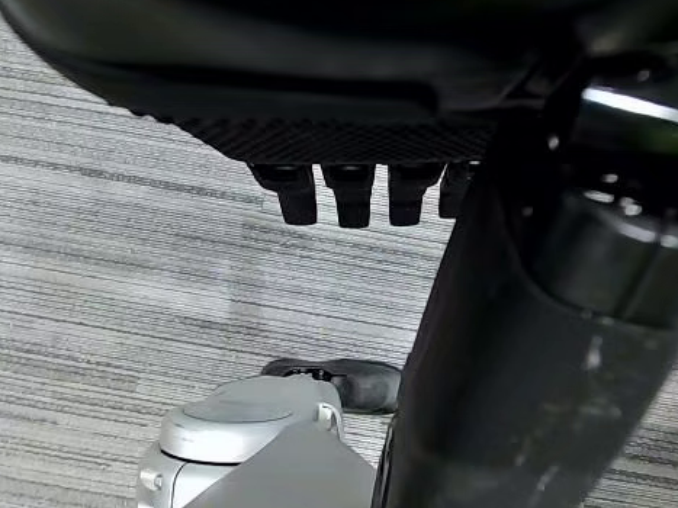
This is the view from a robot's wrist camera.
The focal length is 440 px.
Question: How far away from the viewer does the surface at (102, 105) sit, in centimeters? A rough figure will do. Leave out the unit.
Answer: 63

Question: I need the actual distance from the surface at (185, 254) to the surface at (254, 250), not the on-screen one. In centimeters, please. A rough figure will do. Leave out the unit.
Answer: 9

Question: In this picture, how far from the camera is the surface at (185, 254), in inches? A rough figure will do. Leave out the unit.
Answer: 24

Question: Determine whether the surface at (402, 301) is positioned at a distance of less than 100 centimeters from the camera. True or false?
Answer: true

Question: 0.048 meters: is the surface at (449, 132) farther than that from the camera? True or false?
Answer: true

